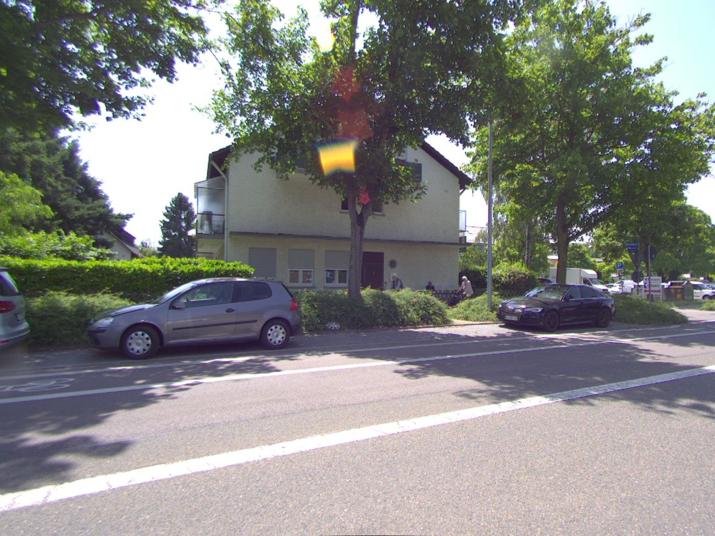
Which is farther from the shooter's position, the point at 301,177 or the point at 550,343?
the point at 301,177

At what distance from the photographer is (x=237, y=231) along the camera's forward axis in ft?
62.0

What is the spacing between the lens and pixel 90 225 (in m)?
40.1

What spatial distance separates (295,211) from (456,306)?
351 inches

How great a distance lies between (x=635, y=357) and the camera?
312 inches

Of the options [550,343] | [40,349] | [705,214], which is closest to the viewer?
[40,349]

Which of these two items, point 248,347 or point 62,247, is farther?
point 62,247

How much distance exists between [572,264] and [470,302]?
46.3m

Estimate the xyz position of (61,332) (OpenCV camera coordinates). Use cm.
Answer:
(-629, 131, 965)

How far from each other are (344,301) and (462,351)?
5230 mm

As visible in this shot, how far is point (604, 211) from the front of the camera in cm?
1828

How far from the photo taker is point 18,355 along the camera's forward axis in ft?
26.7

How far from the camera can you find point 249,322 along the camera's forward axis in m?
9.32

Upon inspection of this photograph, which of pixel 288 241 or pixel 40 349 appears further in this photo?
pixel 288 241

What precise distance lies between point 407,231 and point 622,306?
34.2ft

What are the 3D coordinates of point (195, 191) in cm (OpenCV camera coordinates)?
(-744, -338, 2057)

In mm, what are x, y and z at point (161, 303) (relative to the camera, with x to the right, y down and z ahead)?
(-3735, 662, 8555)

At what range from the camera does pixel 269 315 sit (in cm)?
979

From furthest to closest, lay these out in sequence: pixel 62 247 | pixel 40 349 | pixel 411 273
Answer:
1. pixel 411 273
2. pixel 62 247
3. pixel 40 349

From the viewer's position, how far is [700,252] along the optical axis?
204 ft

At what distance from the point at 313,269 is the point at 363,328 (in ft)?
29.6

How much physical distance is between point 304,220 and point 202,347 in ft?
40.5

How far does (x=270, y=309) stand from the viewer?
31.2 feet
